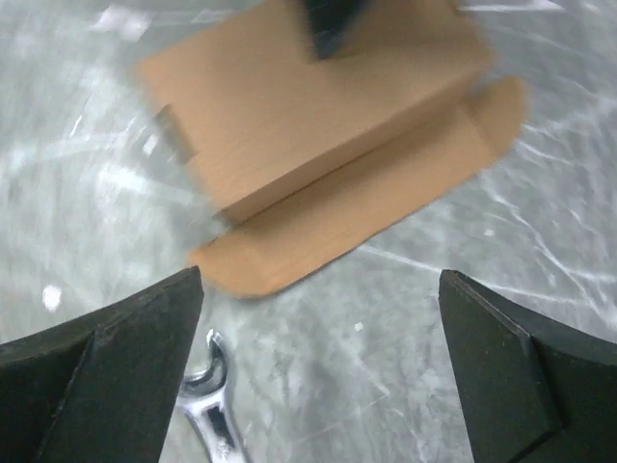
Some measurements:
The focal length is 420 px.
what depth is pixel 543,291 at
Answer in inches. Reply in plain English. Somewhere near 11 inches.
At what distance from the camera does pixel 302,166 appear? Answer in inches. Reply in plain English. 9 inches.
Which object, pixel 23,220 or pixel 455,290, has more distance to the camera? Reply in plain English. Pixel 23,220, by depth.
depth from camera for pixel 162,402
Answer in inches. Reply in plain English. It's roughly 5 inches from the lens.
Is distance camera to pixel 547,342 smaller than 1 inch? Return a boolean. false
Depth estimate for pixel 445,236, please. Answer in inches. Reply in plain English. That's 11 inches.
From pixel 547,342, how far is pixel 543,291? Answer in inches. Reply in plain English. Straight line: 9 inches.
